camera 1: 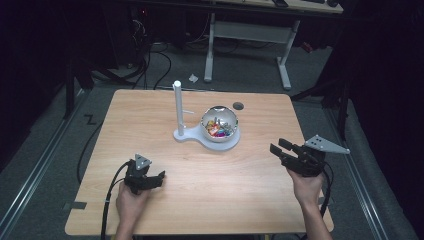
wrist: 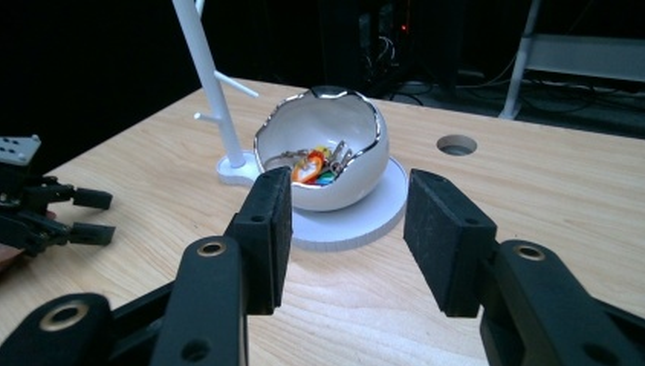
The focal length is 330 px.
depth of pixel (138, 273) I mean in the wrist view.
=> approximately 13.4 inches
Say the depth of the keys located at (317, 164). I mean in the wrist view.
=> approximately 14.1 inches
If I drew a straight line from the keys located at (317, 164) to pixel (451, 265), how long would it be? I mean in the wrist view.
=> approximately 11.2 inches
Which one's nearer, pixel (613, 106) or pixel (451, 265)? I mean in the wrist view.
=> pixel (451, 265)
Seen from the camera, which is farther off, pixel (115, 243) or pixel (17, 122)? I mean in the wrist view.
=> pixel (17, 122)
